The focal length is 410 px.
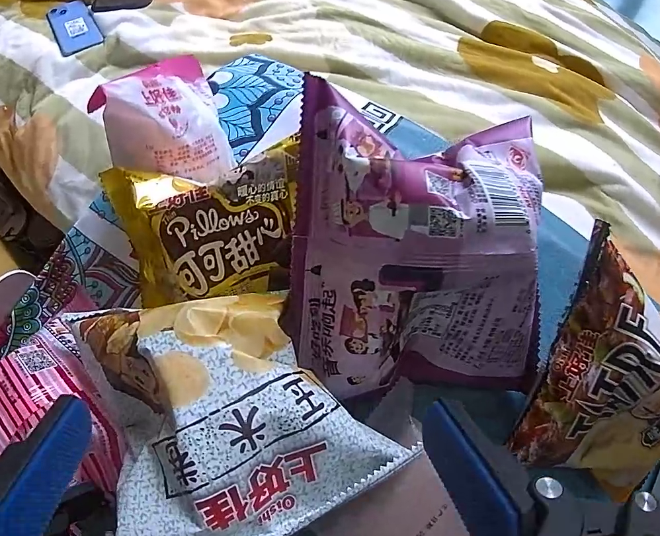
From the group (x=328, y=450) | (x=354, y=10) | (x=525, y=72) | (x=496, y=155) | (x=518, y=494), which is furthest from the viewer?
(x=354, y=10)

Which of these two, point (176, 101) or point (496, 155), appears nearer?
point (496, 155)

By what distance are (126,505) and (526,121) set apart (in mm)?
209

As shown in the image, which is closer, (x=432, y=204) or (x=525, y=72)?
(x=432, y=204)

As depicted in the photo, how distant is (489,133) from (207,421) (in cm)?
14.8

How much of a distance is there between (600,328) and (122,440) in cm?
18.5

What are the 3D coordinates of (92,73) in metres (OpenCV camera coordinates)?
(-0.352, -0.312, 0.496)

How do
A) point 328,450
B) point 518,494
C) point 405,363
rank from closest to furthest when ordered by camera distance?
point 518,494 → point 328,450 → point 405,363

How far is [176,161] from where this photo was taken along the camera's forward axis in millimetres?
174

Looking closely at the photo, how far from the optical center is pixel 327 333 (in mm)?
145

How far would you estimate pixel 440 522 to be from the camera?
129mm

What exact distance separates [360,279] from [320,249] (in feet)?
0.06

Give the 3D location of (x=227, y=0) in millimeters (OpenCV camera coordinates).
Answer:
(-150, -453, 559)

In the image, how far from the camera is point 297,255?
0.15 meters

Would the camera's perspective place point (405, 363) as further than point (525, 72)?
No

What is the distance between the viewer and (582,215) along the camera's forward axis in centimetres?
41.1

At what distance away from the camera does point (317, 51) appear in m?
0.50

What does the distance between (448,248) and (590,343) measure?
76mm

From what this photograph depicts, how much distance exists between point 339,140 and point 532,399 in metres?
0.12

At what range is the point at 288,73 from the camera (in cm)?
26.5

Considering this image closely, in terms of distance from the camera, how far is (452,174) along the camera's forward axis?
0.423 feet

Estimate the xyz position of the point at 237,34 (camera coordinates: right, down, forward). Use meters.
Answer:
(-0.124, -0.353, 0.526)

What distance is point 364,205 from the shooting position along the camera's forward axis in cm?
12.8
